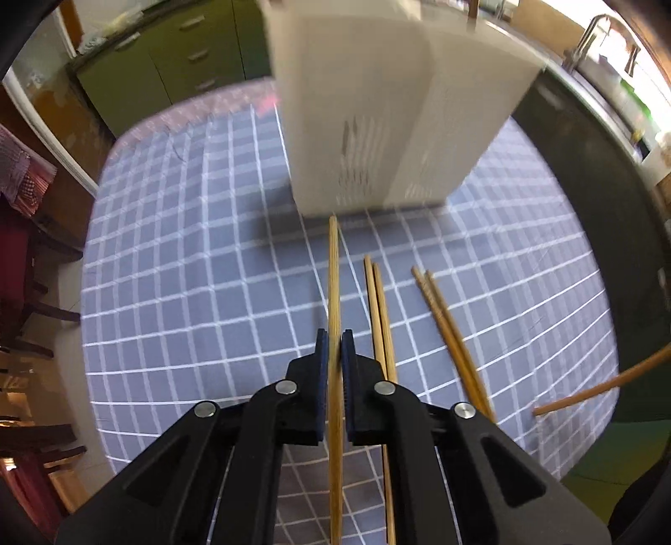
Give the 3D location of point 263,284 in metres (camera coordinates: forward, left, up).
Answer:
(0.184, 0.051, -0.007)

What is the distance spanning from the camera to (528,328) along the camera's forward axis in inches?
7.16

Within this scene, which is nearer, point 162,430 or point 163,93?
point 162,430

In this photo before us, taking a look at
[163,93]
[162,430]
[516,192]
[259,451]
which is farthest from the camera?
[163,93]

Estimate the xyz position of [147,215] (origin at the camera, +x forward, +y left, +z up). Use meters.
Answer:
(0.200, 0.181, 0.058)

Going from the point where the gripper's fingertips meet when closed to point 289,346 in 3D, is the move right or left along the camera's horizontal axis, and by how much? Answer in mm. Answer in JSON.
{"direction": "left", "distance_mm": 30}

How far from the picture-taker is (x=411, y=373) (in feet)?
0.55

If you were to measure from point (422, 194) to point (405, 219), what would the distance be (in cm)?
2.6

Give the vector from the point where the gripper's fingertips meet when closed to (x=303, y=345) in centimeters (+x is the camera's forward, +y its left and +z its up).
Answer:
(4.2, 2.0, -1.4)

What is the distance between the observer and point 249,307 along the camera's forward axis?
0.587ft

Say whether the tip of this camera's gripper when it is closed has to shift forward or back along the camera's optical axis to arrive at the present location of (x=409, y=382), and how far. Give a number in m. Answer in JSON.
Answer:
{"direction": "forward", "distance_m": 0.036}

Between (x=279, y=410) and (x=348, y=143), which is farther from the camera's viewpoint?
(x=348, y=143)

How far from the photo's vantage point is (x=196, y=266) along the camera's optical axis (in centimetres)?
18.6

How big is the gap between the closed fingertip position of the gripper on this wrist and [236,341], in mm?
80

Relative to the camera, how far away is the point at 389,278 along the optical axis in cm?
19.0

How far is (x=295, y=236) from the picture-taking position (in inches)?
7.77

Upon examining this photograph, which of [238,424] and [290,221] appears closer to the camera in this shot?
[238,424]

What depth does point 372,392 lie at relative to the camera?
0.08m

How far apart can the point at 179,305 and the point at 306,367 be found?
0.457ft

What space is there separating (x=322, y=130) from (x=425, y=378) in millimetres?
172

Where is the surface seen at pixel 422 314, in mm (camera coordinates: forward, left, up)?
(183, -67, -29)

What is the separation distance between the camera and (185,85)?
0.97 metres

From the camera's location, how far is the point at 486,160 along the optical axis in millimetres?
241

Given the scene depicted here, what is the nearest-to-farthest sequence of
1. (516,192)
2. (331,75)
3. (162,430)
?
(331,75) < (162,430) < (516,192)

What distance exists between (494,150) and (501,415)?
295 millimetres

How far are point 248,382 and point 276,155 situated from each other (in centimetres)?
19.8

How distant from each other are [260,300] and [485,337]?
179 millimetres
